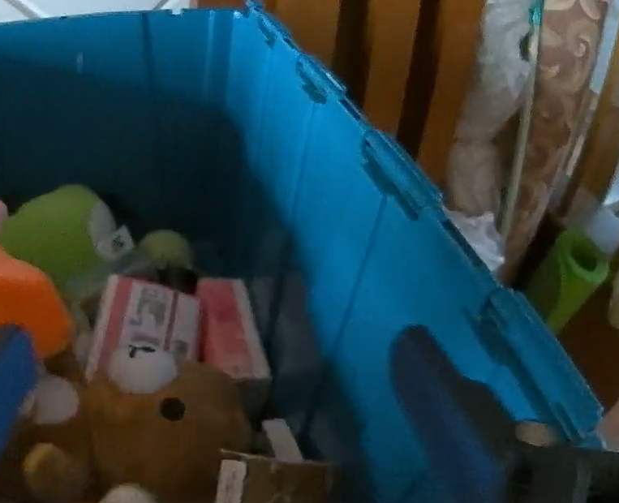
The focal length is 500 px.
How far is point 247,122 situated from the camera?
0.446 metres

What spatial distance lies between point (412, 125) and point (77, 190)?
60.1 centimetres

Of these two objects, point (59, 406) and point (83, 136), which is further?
point (83, 136)

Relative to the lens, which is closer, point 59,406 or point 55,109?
point 59,406

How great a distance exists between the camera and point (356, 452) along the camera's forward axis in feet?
0.856

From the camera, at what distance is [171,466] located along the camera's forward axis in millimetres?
239

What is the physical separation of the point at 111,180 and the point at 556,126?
0.834 metres

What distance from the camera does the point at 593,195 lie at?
3.769 ft

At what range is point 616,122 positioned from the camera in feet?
3.326

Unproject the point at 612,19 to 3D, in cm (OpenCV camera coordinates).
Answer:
(66.1, -44.2, 82.7)

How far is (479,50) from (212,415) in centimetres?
76.6

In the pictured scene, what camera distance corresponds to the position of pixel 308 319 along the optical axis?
326 millimetres

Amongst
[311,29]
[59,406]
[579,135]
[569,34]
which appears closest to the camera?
[59,406]

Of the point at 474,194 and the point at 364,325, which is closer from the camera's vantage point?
the point at 364,325

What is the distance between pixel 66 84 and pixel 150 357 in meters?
0.331

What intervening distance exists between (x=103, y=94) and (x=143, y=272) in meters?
0.192

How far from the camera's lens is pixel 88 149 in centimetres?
49.6

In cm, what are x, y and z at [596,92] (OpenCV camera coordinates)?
(66.2, -32.3, 95.1)

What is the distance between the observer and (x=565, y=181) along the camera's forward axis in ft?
3.625

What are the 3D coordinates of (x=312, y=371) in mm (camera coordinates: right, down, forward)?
(4, 78, 321)

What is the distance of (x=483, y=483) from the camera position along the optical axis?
7.2cm

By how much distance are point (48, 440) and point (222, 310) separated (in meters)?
0.225

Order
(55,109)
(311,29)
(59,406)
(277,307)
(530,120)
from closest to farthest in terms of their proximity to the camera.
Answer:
(59,406) → (277,307) → (55,109) → (311,29) → (530,120)
